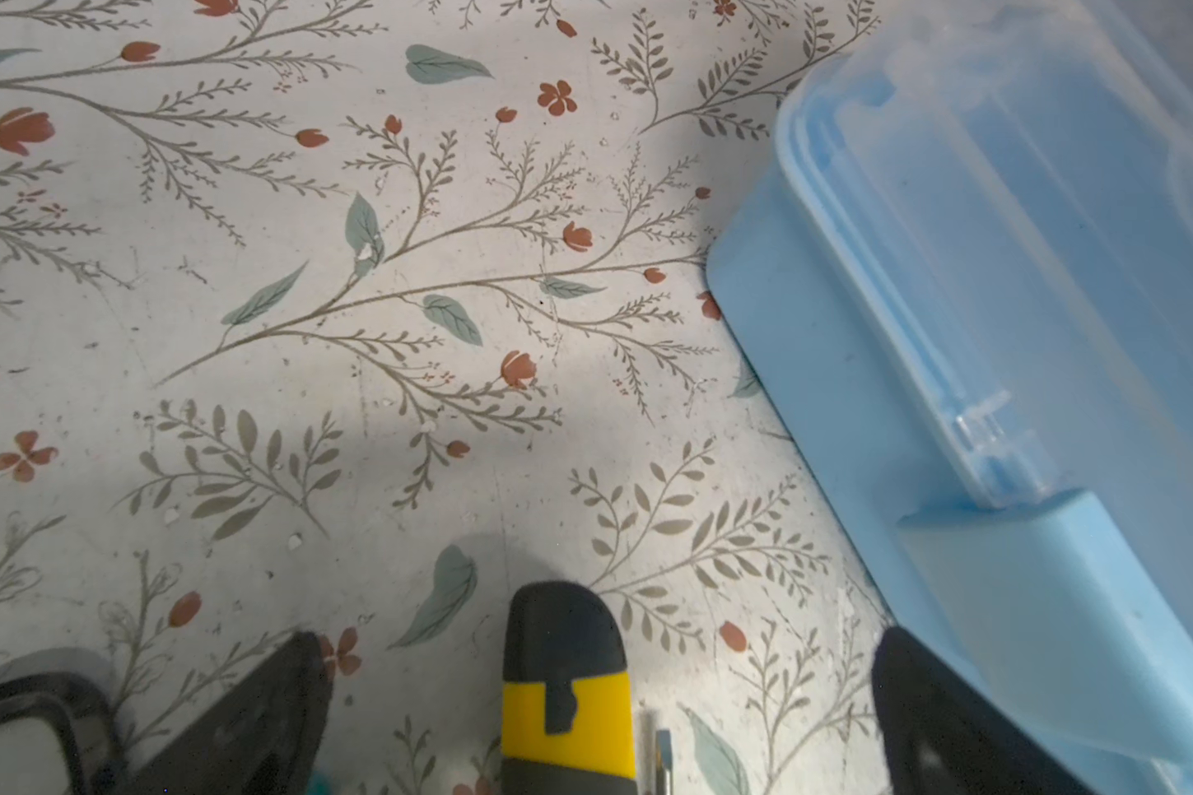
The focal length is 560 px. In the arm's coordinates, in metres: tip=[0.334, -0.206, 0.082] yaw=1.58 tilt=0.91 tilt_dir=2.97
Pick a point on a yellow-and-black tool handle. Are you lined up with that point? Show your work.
Yellow-and-black tool handle: at (566, 679)
Where the gripper would land if lowered straight down: (552, 649)
Gap right in the picture: about 0.003 m
Gap up in the picture: about -0.006 m
Picture right, in the arm's axes = (cos(yaw), sin(yaw)) = (cos(1.58), sin(1.58)) = (-0.009, 1.000)
Picture up, in the arm's axes = (-sin(yaw), cos(yaw)) = (-1.000, -0.009)
Move = gap right * picture right + gap up * picture up = 0.003 * (-0.009, 1.000) + (-0.006) * (-1.000, -0.009) = (0.006, 0.003) m
Goal = tip + move = (0.334, -0.206) + (0.006, 0.003) = (0.340, -0.203) m
Distance to move = sqrt(0.006^2 + 0.003^2) = 0.007 m
Lined up (within 0.02 m)? 0.007 < 0.02, so yes
